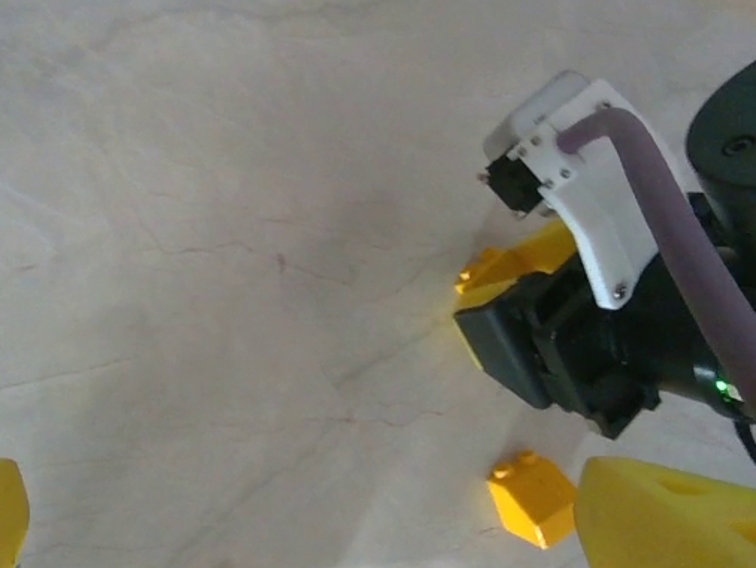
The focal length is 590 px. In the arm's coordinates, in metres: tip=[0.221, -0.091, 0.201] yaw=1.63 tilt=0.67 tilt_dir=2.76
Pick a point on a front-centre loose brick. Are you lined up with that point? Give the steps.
Front-centre loose brick: pixel (529, 497)
Going straight down, the gripper lands at: (170, 401)
Error right in the picture ≈ 0.172 m
Error up in the picture ≈ -0.051 m
Picture right, in the arm's axes = (cos(yaw), sin(yaw)) = (cos(1.63), sin(1.63)) = (-0.059, 0.998)
Picture up, in the arm's axes = (-sin(yaw), cos(yaw)) = (-0.998, -0.059)
Move = error right × picture right + error up × picture up = 0.172 × (-0.059, 0.998) + (-0.051) × (-0.998, -0.059) = (0.041, 0.175) m
Target = tip + move = (0.221, -0.091) + (0.041, 0.175) = (0.262, 0.084) m
Length of the move = √(0.041² + 0.175²) = 0.180 m
Lined up (within 0.02 m)? 0.180 ≥ 0.02, so no
